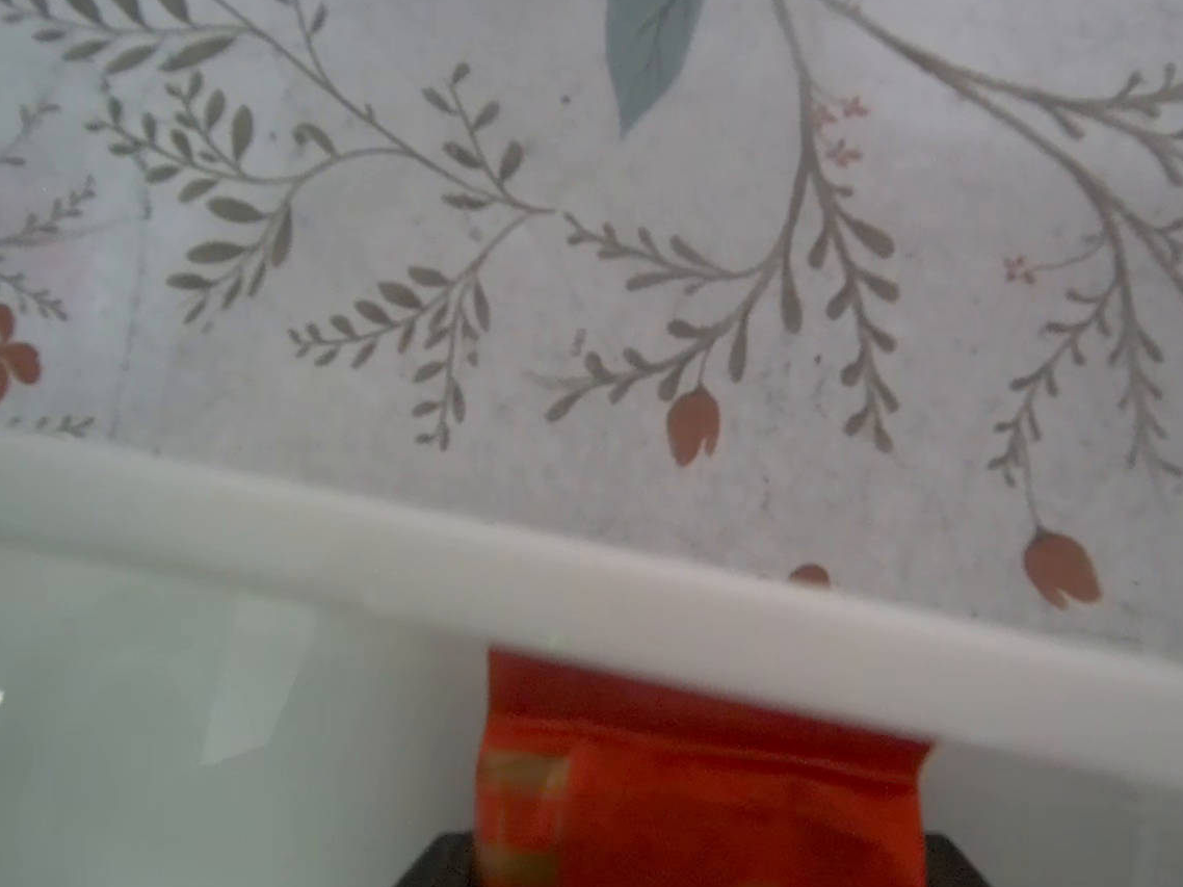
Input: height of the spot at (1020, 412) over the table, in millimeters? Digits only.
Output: 0
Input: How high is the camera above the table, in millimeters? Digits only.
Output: 104
